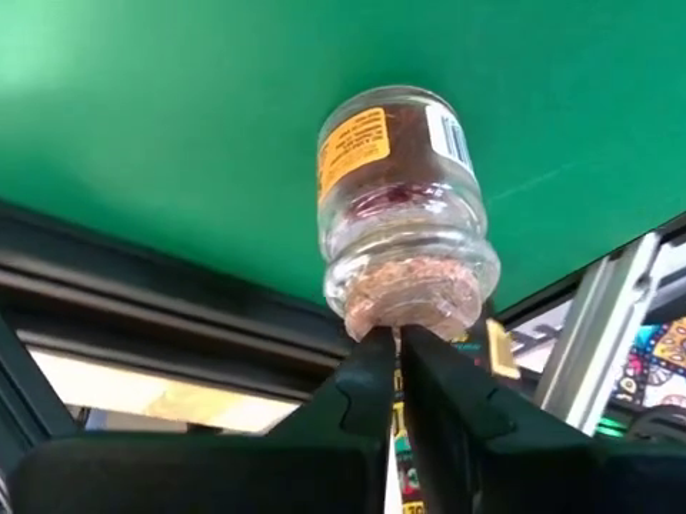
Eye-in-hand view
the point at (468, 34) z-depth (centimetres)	10.7
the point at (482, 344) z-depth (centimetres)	17.9
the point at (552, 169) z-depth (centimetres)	14.0
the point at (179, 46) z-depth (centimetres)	10.8
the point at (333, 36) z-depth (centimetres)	10.7
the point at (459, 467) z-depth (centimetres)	6.0
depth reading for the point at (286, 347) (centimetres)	21.4
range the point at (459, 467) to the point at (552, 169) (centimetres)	10.8
